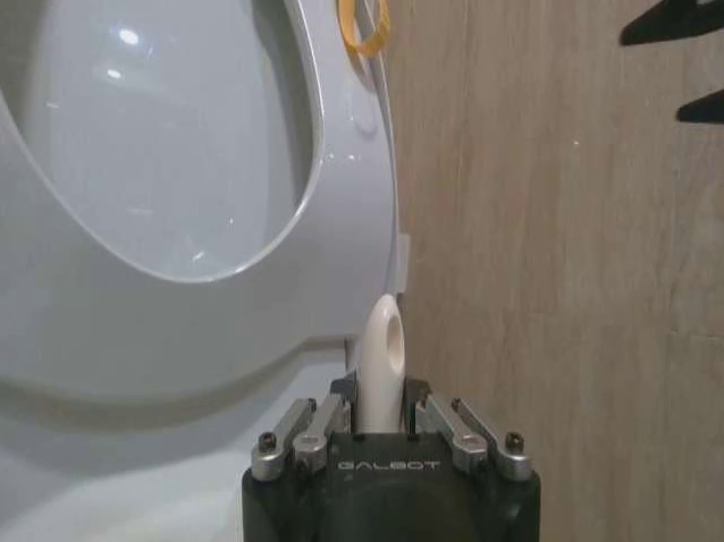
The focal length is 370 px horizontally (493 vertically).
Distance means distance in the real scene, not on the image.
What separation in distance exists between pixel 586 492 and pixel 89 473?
0.560 metres

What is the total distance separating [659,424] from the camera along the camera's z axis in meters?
0.442

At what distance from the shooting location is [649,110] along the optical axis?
1.531 feet

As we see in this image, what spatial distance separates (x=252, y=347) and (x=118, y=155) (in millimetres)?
144

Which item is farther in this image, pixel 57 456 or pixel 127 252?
pixel 127 252

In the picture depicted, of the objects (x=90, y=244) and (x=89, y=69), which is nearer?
(x=90, y=244)

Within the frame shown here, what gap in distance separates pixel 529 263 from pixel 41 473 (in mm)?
572

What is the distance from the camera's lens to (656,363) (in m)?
0.448

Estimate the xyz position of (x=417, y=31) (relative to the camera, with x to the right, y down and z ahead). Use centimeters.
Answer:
(10.9, -36.8, 75.3)

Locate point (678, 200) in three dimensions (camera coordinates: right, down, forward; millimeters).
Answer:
(382, -64, 442)

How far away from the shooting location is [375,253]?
0.337m

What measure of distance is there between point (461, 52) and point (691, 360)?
497 mm

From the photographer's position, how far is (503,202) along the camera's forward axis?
0.599 m

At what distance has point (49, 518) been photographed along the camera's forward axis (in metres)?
0.209

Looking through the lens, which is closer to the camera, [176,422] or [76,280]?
[76,280]

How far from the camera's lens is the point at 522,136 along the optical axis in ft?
1.912

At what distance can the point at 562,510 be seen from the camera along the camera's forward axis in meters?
0.514

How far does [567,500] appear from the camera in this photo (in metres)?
0.510

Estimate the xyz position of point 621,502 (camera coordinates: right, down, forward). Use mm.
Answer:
(332, 224, 467)

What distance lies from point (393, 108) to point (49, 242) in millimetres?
689

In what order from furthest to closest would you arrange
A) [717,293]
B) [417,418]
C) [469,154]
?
[469,154], [717,293], [417,418]

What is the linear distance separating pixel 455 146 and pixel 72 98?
0.561 meters

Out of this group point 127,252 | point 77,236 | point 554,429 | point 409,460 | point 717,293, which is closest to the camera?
point 409,460
